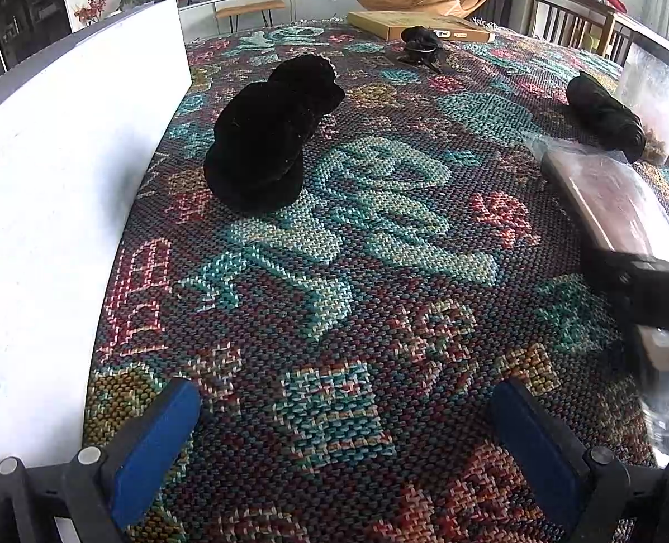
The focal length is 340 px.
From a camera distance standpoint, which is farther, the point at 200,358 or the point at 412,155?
the point at 412,155

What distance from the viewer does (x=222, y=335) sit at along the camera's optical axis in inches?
4.86

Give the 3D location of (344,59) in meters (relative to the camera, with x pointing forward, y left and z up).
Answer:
(0.311, -0.009, 0.222)

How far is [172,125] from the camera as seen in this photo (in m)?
0.233

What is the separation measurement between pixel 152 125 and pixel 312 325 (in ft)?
0.616

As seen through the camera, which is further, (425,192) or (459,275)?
(425,192)

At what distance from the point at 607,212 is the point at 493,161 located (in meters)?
0.079

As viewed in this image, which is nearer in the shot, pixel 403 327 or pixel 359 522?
pixel 359 522

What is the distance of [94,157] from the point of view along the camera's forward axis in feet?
0.423

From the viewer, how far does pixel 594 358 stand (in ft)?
0.363

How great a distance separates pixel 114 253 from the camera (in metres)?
0.148

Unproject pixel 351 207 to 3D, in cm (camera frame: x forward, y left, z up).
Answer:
(16.5, -0.8, 3.1)

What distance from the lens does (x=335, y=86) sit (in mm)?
187

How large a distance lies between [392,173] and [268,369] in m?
0.123

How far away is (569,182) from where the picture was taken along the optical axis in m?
0.164

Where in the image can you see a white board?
(4,232)

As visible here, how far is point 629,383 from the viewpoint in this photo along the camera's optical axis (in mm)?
101

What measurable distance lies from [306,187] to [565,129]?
0.779 feet
